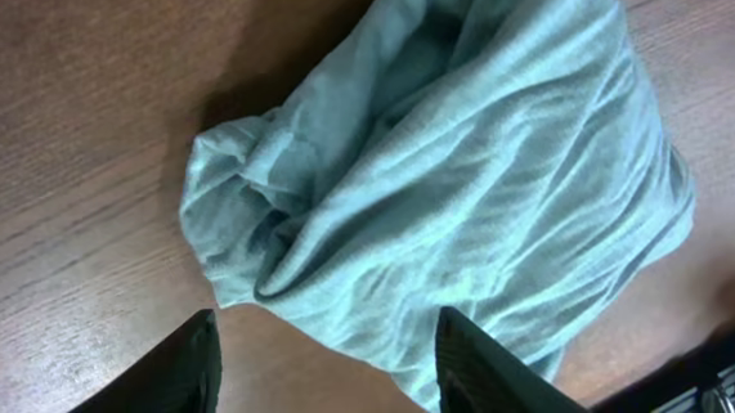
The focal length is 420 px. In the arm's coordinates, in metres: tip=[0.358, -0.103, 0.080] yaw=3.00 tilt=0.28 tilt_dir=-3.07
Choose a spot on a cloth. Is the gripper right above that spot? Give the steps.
Cloth: pixel (460, 176)
Spot straight below the gripper: (278, 201)
Offset right in the image ≈ 0.062 m
Offset up in the image ≈ 0.013 m
Image right, in the arm's axes = (cos(yaw), sin(yaw)) = (cos(3.00), sin(3.00)) = (-0.990, 0.141)
Image up, in the arm's axes = (-sin(yaw), cos(yaw)) = (-0.141, -0.990)
Move = offset right × image right + offset up × image up = 0.062 × (-0.990, 0.141) + 0.013 × (-0.141, -0.990) = (-0.063, -0.004) m
Target = tip + move = (0.358, -0.103) + (-0.063, -0.004) = (0.295, -0.107) m
Distance to move = √((-0.063)² + (-0.004)²) = 0.063 m
Lined up (within 0.02 m)? 0.063 ≥ 0.02, so no
